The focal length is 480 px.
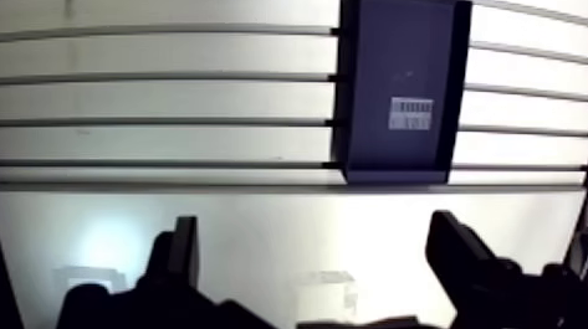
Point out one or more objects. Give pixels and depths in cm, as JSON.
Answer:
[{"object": "dark shallow tray", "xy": [398, 42], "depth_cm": 48.9}, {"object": "table", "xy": [156, 93], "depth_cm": 48.3}]

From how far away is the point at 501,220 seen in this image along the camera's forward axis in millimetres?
593

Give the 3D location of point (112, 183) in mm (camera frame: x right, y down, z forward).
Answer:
(-205, 21, 514)

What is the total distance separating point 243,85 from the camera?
493 millimetres

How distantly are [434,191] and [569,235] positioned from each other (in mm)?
258

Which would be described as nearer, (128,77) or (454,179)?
(128,77)

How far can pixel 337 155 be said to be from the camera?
1.760 ft

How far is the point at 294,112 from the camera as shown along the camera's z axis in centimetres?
51.1

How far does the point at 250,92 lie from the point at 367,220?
0.21 meters

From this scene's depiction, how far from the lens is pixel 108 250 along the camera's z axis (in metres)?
0.53

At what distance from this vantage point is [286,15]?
0.47 meters

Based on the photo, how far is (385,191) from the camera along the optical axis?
55.4cm

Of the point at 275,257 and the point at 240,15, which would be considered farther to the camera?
the point at 275,257

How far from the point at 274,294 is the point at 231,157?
191mm

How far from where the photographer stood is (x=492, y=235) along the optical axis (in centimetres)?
60.0

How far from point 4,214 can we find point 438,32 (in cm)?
54.5

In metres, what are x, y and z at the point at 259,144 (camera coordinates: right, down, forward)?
(-0.038, -0.022, 0.521)

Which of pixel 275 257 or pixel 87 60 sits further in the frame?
pixel 275 257
